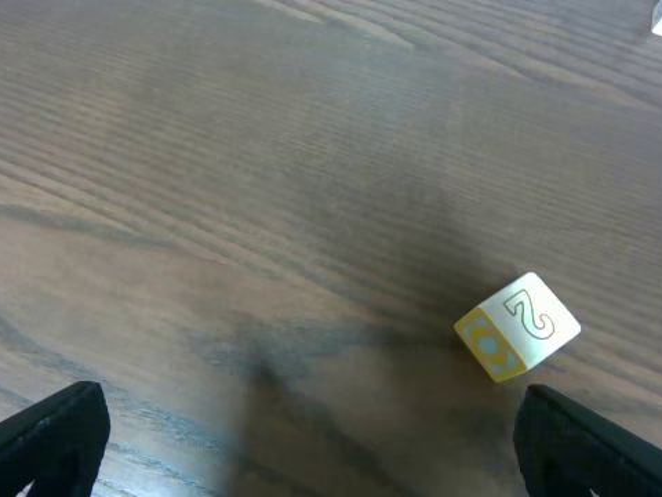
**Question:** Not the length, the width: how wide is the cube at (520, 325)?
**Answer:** 0.039 meters

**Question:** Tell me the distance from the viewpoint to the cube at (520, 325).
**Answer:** 0.171 meters

